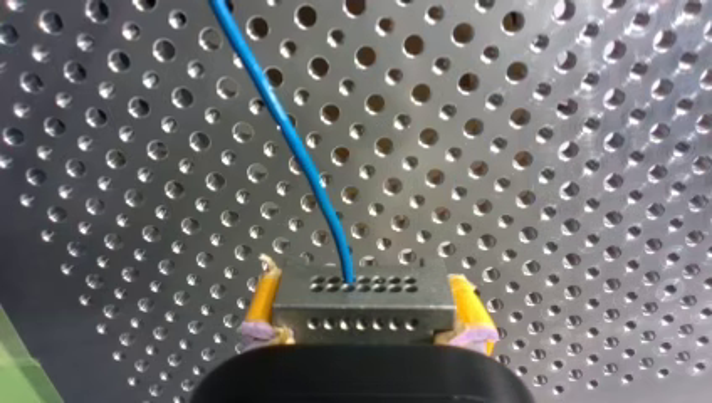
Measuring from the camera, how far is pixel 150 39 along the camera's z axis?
20.7cm

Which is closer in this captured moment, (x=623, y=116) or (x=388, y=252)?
(x=623, y=116)

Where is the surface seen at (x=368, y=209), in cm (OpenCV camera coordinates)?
(0.5, -0.3, 24.3)

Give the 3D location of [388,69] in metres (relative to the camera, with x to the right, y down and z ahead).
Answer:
(0.013, -0.061, 0.212)

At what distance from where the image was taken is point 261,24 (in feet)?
0.673

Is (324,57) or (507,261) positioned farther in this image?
(507,261)

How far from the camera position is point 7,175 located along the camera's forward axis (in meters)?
0.235

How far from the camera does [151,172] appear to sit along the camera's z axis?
234 millimetres

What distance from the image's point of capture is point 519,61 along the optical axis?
21.1cm

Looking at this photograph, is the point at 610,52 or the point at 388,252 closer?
the point at 610,52

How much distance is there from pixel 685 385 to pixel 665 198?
0.430 feet

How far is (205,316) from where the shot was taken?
27.3 centimetres

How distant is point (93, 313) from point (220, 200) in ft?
0.336

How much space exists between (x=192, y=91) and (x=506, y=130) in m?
0.137

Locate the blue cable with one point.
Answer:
(301, 153)

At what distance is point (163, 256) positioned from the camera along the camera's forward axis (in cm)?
25.5

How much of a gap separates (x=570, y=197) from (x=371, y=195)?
9.4cm

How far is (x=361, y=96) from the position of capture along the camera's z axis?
0.217 metres
